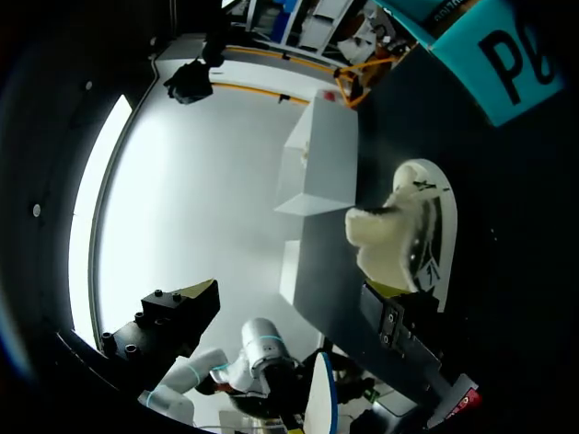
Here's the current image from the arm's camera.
Which one is farther, camera-wise: point (321, 77) or point (416, 276)?
Answer: point (321, 77)
Who's closer to the camera, point (270, 150) or point (324, 326)?
Answer: point (324, 326)
From where this photo was taken, how far away is point (147, 184)? (in centimeters)
Answer: 144
Has point (190, 260) got more than 300 cm of space between it and the camera?
Answer: no
I'd like the distance from the camera to point (413, 71). (in centimeters)
Answer: 26
